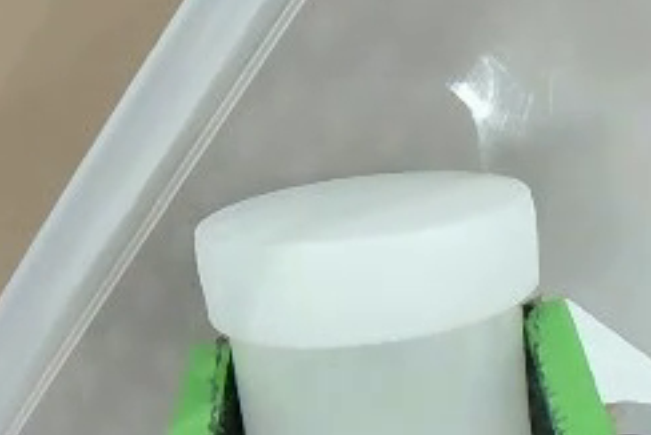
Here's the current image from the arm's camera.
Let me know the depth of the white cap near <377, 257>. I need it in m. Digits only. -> 0.116
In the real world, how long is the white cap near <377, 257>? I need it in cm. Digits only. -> 4.5
